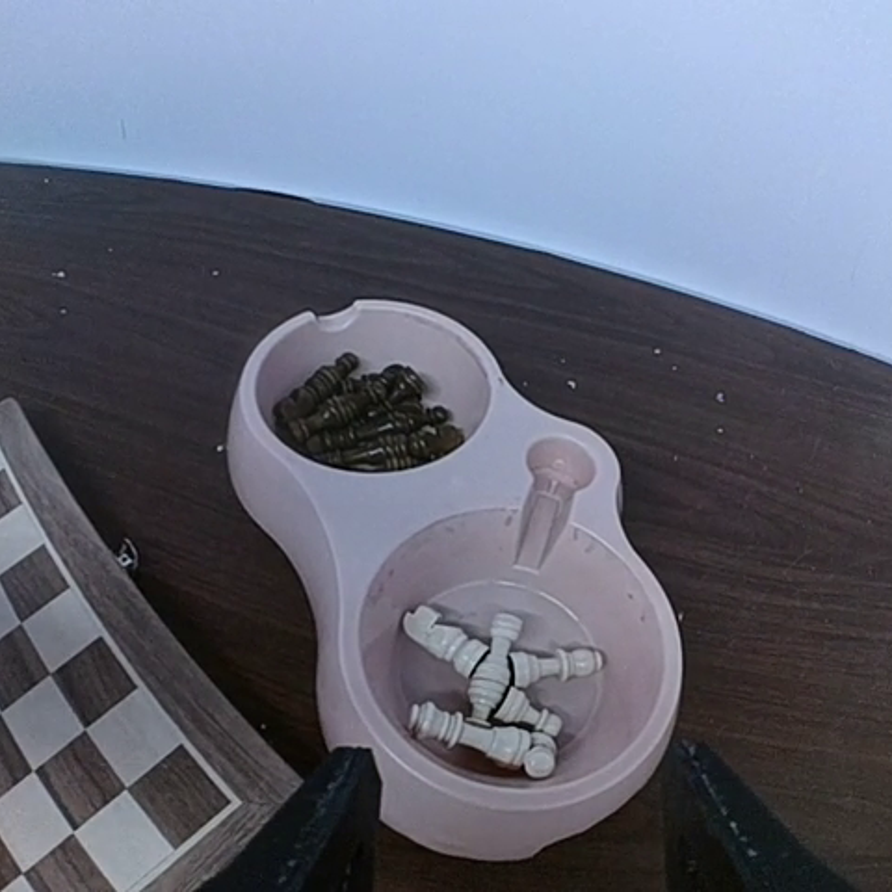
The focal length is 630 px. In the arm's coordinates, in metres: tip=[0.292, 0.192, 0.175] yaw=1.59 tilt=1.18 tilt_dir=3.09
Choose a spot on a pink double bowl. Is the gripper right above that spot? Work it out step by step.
Pink double bowl: at (508, 524)
Going straight down, the gripper lands at: (456, 864)
Offset right in the picture ≈ 0.017 m
Offset up in the picture ≈ 0.142 m
Picture right, in the arm's axes = (cos(yaw), sin(yaw)) = (cos(1.59), sin(1.59)) = (-0.019, 1.000)
Picture up, in the arm's axes = (-sin(yaw), cos(yaw)) = (-1.000, -0.019)
Move = offset right × picture right + offset up × picture up = 0.017 × (-0.019, 1.000) + 0.142 × (-1.000, -0.019) = (-0.142, 0.014) m
Goal = tip + move = (0.292, 0.192) + (-0.142, 0.014) = (0.150, 0.206) m
Distance to move = √((-0.142)² + 0.014²) = 0.143 m
Lined up (within 0.02 m)? 0.143 ≥ 0.02, so no
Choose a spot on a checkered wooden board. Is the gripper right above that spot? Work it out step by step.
Checkered wooden board: at (58, 781)
Going straight down, the gripper lands at: (456, 864)
Offset right in the picture ≈ -0.158 m
Offset up in the picture ≈ 0.003 m
Picture right, in the arm's axes = (cos(yaw), sin(yaw)) = (cos(1.59), sin(1.59)) = (-0.019, 1.000)
Picture up, in the arm's axes = (-sin(yaw), cos(yaw)) = (-1.000, -0.019)
Move = offset right × picture right + offset up × picture up = -0.158 × (-0.019, 1.000) + 0.003 × (-1.000, -0.019) = (0.000, -0.158) m
Goal = tip + move = (0.292, 0.192) + (0.000, -0.158) = (0.292, 0.034) m
Distance to move = √(0.000² + (-0.158)²) = 0.158 m
Lined up (within 0.02 m)? 0.158 ≥ 0.02, so no
